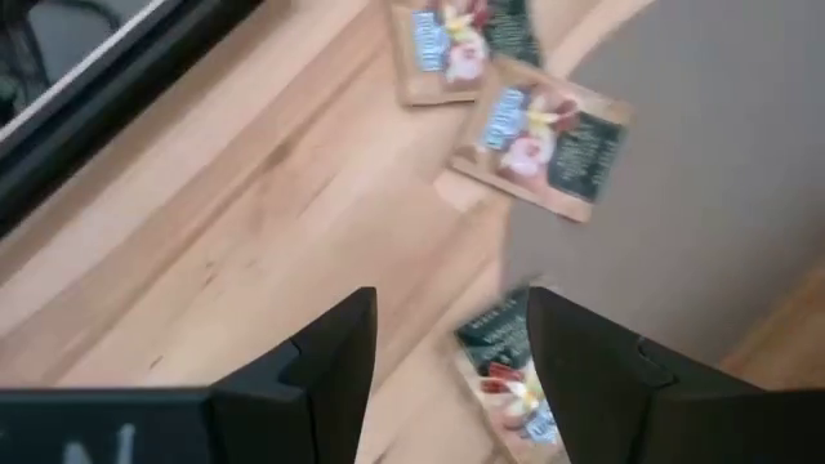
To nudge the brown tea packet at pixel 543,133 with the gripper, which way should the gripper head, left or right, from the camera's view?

right

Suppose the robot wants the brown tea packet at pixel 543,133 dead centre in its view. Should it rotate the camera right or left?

right

